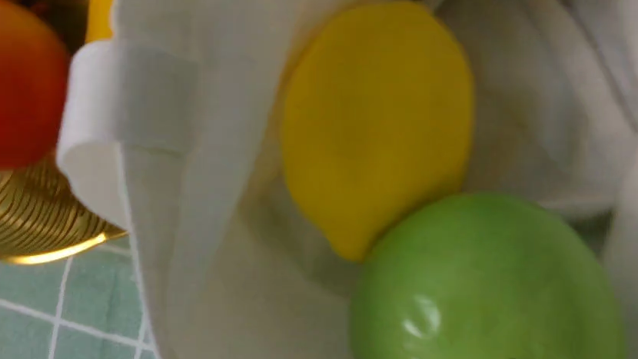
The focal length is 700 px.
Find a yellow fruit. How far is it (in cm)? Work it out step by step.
Pixel: (380, 88)
Endpoints: (286, 183), (464, 55)
Span in the image = √((464 − 286)² + (183 − 55)²) = 219 px
True span ≈ 6.8 cm
Depth = focal length × true span / span in the image = 700 × 6.8 / 219 = 21.7 cm
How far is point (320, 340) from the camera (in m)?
0.215
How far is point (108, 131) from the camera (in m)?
0.147
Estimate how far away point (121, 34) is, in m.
0.146
